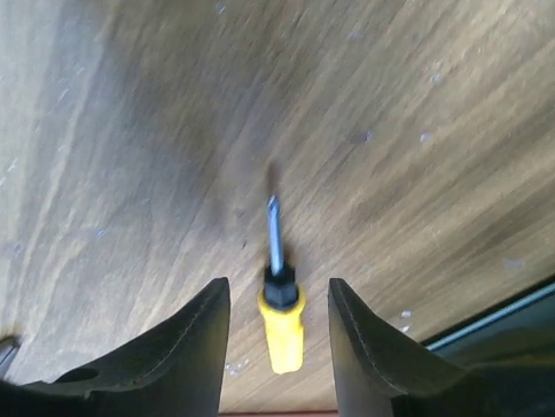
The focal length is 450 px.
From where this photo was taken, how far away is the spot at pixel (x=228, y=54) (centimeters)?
10.3 cm
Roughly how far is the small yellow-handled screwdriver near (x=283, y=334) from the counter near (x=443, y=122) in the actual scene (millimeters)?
112 mm
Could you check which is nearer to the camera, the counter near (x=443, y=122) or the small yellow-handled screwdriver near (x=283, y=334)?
The counter
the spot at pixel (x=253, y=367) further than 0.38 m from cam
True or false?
False
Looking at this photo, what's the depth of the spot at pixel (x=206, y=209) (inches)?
5.7 in
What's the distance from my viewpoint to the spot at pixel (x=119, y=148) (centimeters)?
12.1 cm
